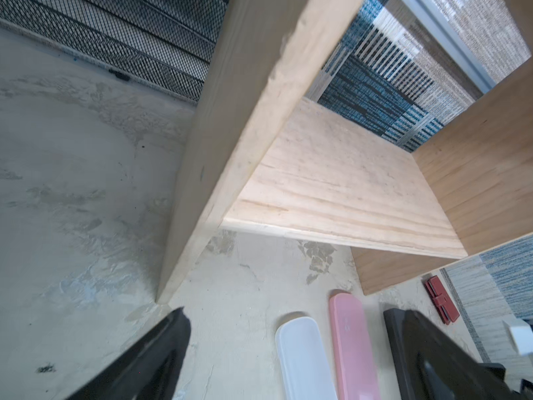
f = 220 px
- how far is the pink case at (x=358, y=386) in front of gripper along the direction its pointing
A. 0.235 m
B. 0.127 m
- B.
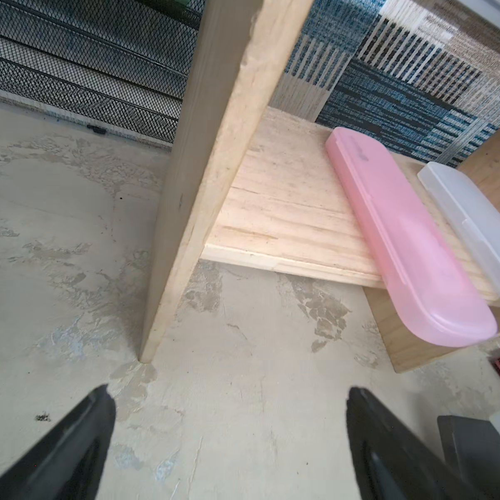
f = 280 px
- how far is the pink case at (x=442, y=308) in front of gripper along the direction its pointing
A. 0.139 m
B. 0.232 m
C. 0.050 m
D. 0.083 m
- D.
